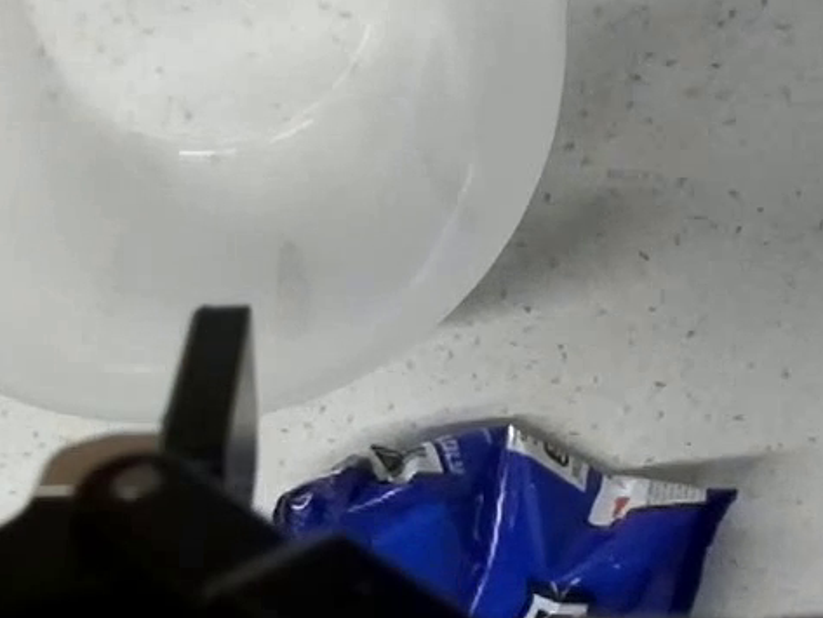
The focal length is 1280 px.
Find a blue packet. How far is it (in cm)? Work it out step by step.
Location: (543, 538)
Edge pixels: (326, 473), (696, 587)
Apparent span = √((696 − 326)² + (587 − 473)²) = 387 px
True span ≈ 12.1 cm
Depth = focal length × true span / apparent span = 1280 × 12.1 / 387 = 40.0 cm
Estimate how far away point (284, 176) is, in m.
0.379
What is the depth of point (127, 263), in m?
0.362
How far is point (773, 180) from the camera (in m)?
0.380
